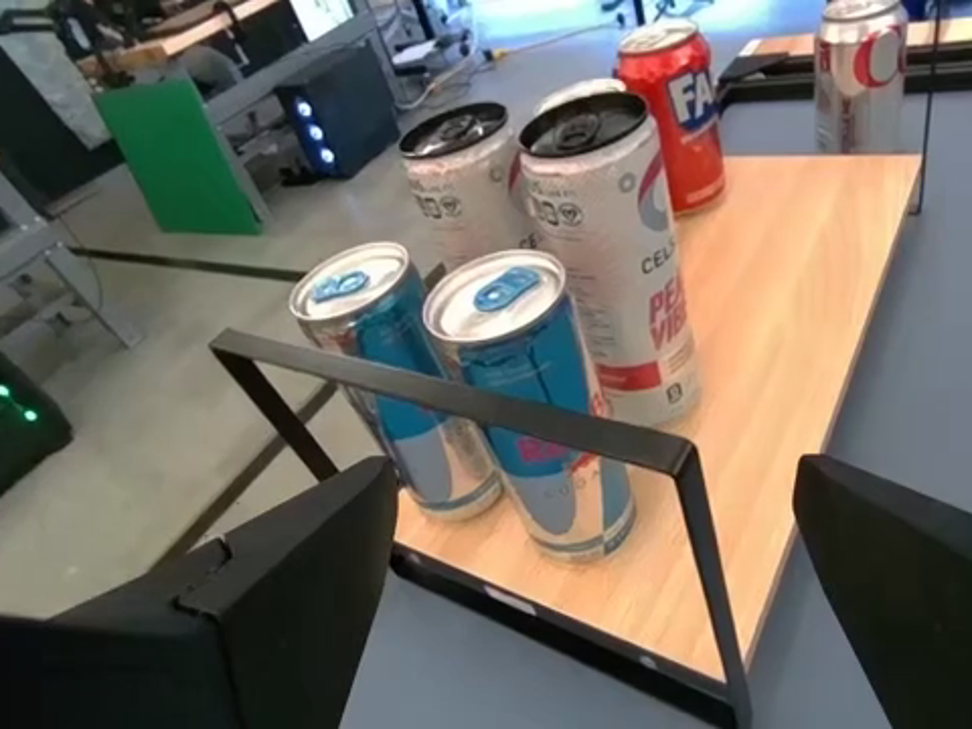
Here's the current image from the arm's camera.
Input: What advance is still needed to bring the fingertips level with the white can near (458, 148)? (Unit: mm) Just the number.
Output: 205
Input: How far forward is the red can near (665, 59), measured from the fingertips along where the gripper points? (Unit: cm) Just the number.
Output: 36.1
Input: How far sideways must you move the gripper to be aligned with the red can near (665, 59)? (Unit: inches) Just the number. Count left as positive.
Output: -2.8
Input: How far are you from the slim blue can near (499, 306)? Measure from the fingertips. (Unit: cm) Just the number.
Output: 12.2
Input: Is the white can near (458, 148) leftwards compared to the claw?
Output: Yes.
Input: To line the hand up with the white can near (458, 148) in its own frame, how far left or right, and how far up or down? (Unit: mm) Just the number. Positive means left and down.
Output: 44, -50
